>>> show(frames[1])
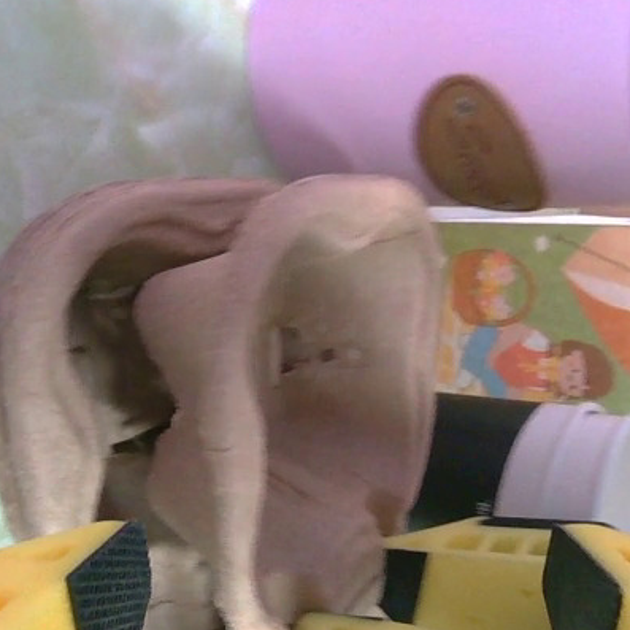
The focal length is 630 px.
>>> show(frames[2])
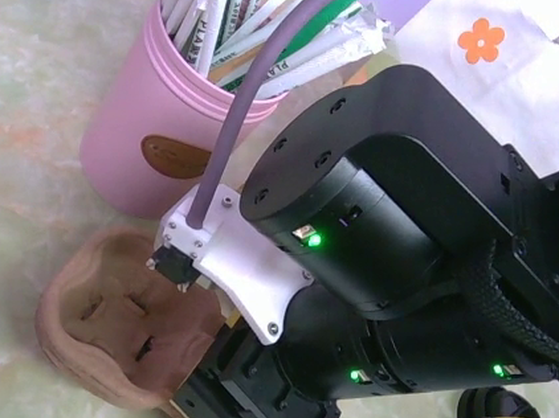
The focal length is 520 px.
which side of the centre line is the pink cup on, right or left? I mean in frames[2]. left
